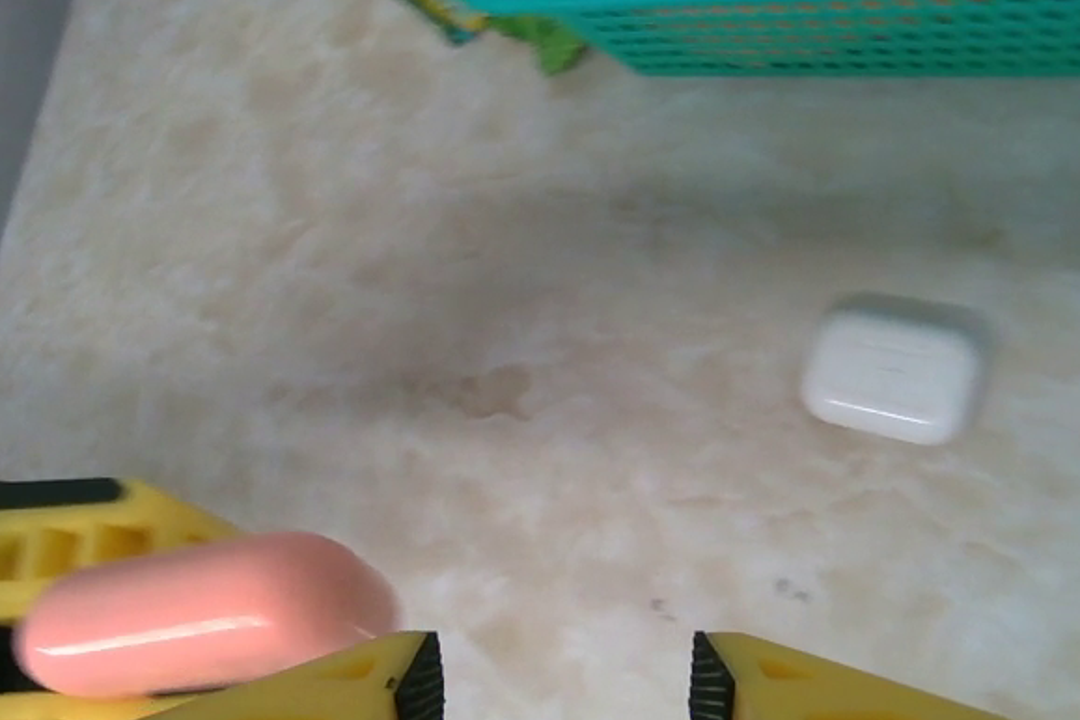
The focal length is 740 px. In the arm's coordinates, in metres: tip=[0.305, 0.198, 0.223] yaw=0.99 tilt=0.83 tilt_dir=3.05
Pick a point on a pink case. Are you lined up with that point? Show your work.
Pink case: at (247, 607)
Spot straight below the gripper: (820, 611)
Offset right in the picture ≈ -0.056 m
Offset up in the picture ≈ 0.007 m
Picture right, in the arm's axes = (cos(yaw), sin(yaw)) = (cos(0.99), sin(0.99)) = (0.549, 0.836)
Picture up, in the arm's axes = (-sin(yaw), cos(yaw)) = (-0.836, 0.549)
Move = offset right × picture right + offset up × picture up = -0.056 × (0.549, 0.836) + 0.007 × (-0.836, 0.549) = (-0.037, -0.043) m
Goal = tip + move = (0.305, 0.198) + (-0.037, -0.043) = (0.268, 0.155) m
Length of the move = √((-0.037)² + (-0.043)²) = 0.057 m
Lined up (within 0.02 m)? 0.057 ≥ 0.02, so no
